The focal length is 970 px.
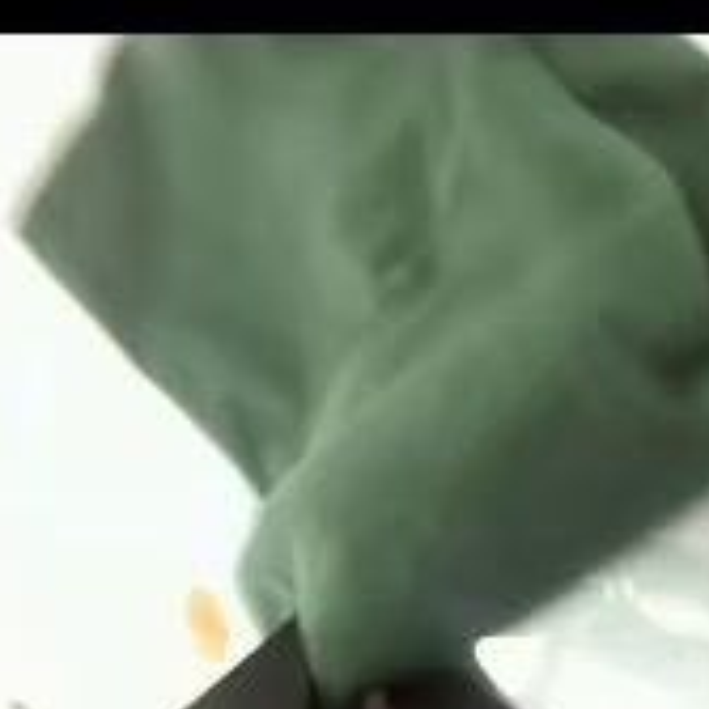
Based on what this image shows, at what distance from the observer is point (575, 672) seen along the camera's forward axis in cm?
27.0

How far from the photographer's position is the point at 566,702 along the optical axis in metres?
0.274

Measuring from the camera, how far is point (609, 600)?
0.257 meters

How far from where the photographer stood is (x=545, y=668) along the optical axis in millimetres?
279

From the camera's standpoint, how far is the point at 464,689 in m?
0.144

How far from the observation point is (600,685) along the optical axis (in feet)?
0.864

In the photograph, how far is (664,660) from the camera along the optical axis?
245mm

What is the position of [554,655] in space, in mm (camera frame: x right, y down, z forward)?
(58, 87, 276)

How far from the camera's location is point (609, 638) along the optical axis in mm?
259

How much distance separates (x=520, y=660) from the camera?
0.287 meters
